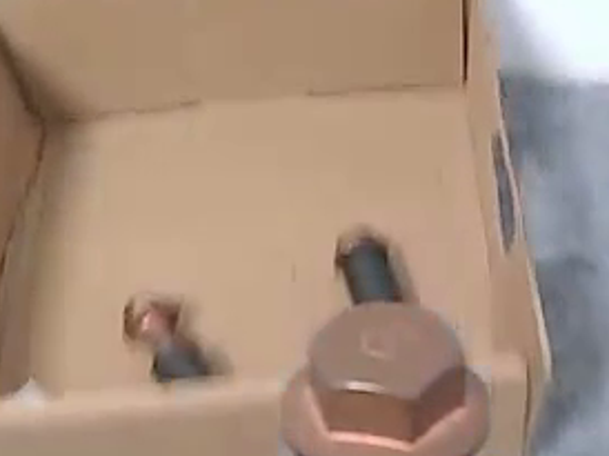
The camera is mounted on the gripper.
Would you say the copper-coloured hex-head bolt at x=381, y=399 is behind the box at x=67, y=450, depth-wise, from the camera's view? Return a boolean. false
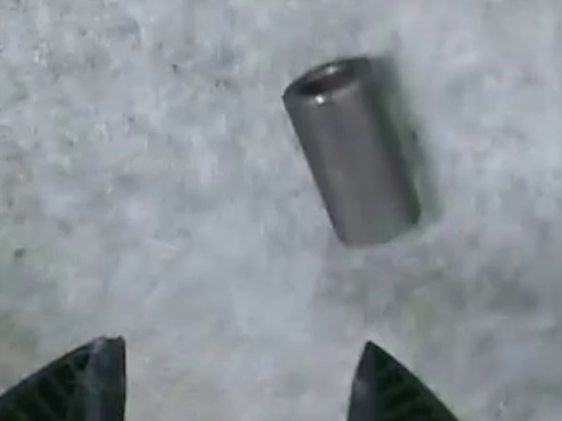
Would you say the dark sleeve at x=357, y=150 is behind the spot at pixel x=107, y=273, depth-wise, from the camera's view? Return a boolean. false
